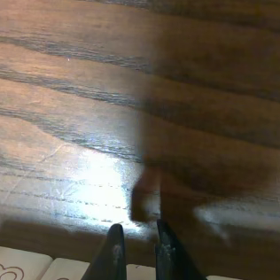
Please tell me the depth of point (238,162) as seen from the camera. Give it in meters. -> 0.092
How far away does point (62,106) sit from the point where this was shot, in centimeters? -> 9.8
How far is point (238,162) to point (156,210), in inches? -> 1.3
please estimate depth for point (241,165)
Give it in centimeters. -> 9.2
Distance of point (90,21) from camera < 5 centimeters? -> no
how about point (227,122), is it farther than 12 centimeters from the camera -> no
